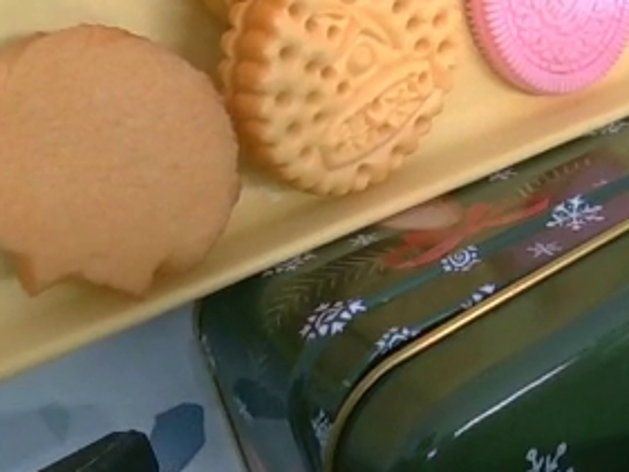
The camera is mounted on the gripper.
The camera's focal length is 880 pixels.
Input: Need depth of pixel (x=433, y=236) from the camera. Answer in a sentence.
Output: From the viewpoint of this photo, pixel (x=433, y=236) is 150 mm away.
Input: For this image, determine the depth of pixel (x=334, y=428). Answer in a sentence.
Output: Pixel (x=334, y=428) is at a depth of 120 mm.
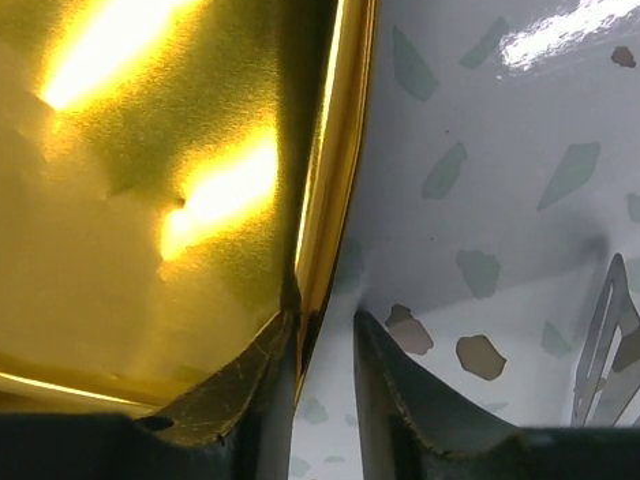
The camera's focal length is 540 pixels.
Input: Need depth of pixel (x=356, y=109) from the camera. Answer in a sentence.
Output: From the viewpoint of this photo, pixel (x=356, y=109) is 109 mm away.
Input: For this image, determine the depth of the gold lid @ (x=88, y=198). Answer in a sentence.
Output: The gold lid @ (x=88, y=198) is at a depth of 132 mm.
